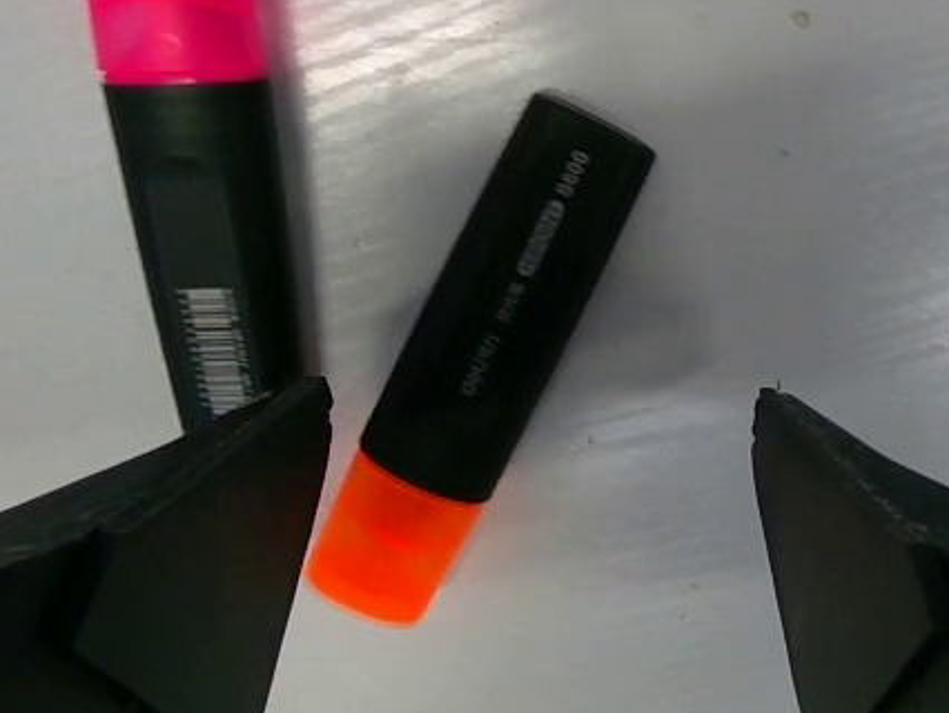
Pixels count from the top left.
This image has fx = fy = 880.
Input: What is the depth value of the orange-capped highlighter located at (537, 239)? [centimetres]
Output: 14.9 centimeters.
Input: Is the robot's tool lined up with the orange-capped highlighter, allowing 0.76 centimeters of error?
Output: No.
